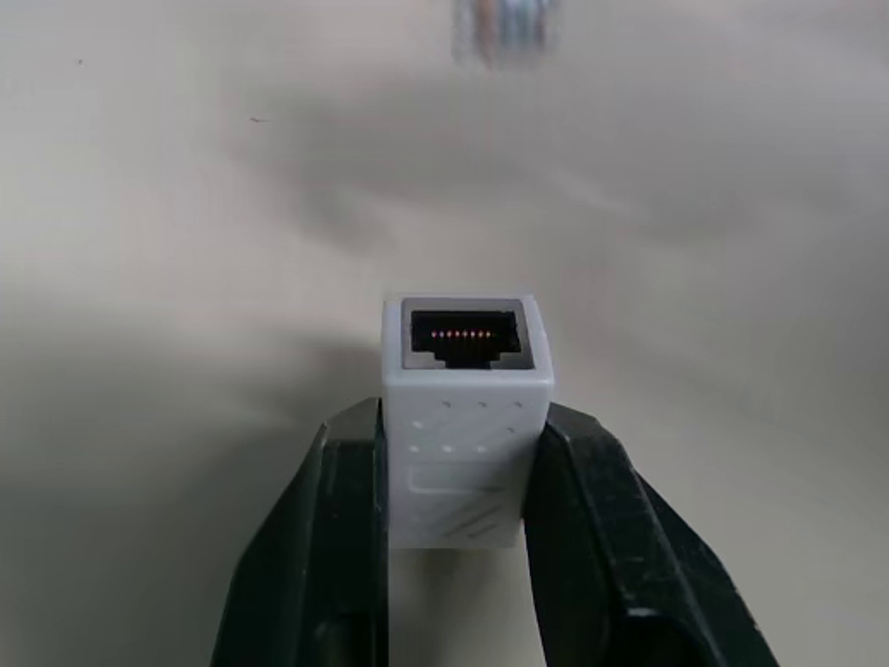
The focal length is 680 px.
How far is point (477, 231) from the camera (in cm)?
13.1
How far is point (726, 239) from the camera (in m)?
0.138
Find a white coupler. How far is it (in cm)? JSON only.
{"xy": [465, 385], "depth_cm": 8.1}
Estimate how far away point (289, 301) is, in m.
0.117
